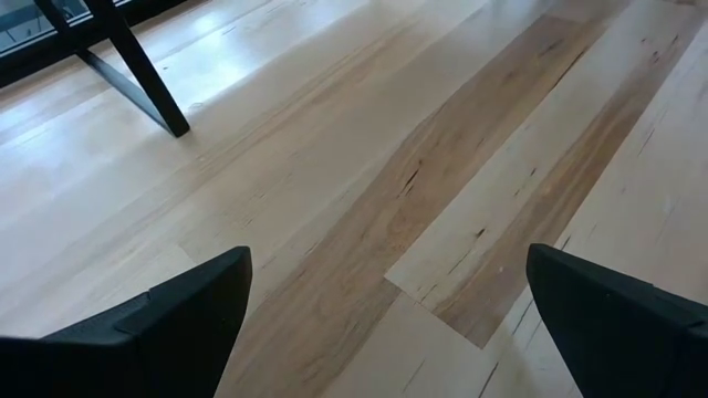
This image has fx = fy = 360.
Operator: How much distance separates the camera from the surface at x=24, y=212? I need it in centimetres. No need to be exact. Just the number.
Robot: 20
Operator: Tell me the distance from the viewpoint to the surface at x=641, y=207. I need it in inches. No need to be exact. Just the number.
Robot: 6
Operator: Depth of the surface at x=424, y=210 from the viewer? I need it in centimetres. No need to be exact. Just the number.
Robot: 16
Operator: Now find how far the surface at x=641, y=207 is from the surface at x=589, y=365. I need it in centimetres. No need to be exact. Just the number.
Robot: 10
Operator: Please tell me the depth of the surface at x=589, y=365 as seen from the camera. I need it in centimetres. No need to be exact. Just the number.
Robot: 8
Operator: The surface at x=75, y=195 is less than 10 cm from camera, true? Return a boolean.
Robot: false
